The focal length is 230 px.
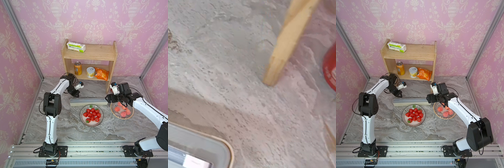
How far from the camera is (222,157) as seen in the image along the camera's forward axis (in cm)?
19.4

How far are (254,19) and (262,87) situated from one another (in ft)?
0.267

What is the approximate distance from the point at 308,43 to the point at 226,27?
0.093 meters

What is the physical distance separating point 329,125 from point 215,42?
0.492 ft

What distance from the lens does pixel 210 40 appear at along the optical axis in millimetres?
300

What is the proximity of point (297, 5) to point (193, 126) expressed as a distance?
152mm

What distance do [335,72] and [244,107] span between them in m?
0.087

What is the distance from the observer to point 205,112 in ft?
0.875

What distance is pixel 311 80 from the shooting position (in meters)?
0.293

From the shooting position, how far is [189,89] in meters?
0.274

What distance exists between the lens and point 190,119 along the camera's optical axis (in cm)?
26.2

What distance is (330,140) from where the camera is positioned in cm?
27.3

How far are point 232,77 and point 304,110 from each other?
8.2 cm

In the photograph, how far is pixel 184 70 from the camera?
0.282 meters

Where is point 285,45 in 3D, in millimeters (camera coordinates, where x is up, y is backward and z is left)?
(27, -211, -22)

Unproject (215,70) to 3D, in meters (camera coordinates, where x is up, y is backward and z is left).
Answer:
(0.015, -0.287, 0.043)

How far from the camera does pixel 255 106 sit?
0.906 feet

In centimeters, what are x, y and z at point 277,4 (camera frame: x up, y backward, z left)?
(8.6, -32.4, -2.4)
